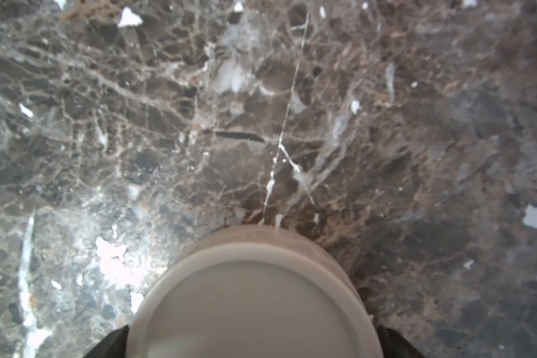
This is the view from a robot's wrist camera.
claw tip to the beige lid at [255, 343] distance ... 2 centimetres
